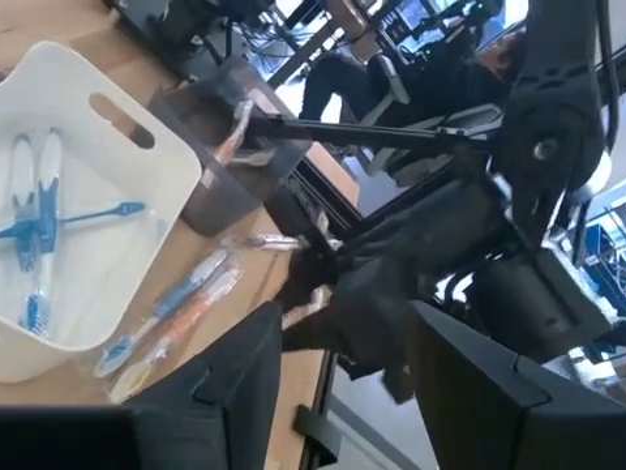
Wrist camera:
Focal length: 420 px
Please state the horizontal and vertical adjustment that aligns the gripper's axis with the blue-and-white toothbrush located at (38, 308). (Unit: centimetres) left: 17.9 / down: 7.3
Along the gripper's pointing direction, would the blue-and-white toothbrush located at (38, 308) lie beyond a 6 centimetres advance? Yes.
